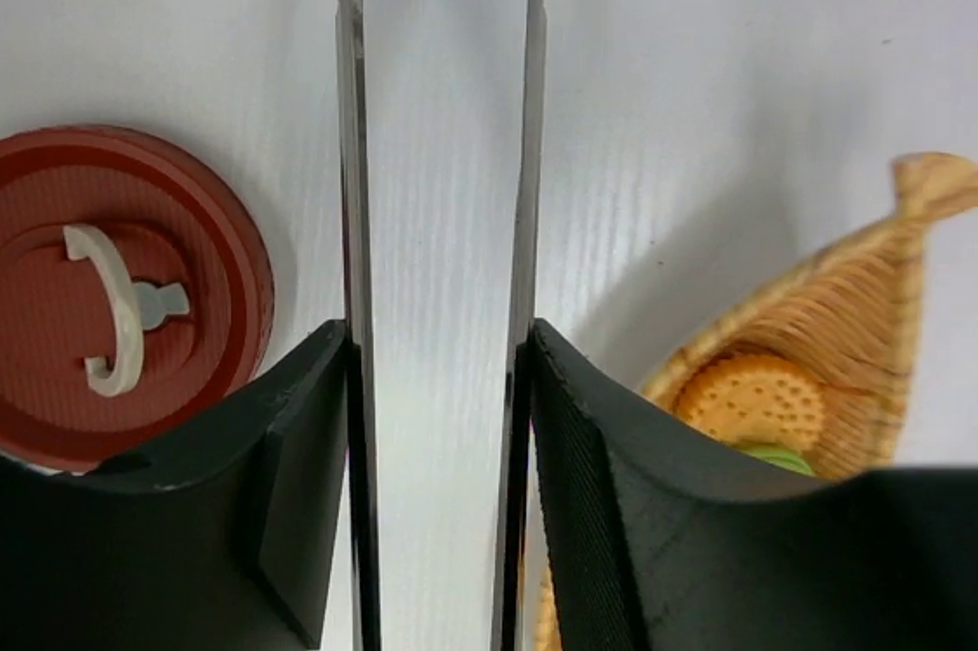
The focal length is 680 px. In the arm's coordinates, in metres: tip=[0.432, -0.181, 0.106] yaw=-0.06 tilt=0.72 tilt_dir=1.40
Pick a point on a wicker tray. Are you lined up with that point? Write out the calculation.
Wicker tray: pixel (836, 316)
Going straight down, the gripper lands at: (414, 265)
Error right in the picture ≈ 0.139 m
Error up in the picture ≈ -0.016 m
Picture right, in the arm's axes = (cos(yaw), sin(yaw)) = (cos(-0.06), sin(-0.06)) = (0.998, -0.060)
Picture up, in the arm's axes = (-sin(yaw), cos(yaw)) = (0.060, 0.998)
Move = error right × picture right + error up × picture up = 0.139 × (0.998, -0.060) + (-0.016) × (0.060, 0.998) = (0.138, -0.024) m
New position = tip + move = (0.432, -0.181) + (0.138, -0.024) = (0.570, -0.205) m
Distance to move = √(0.138² + (-0.024)²) = 0.140 m
Lined up (within 0.02 m)? 0.140 ≥ 0.02, so no
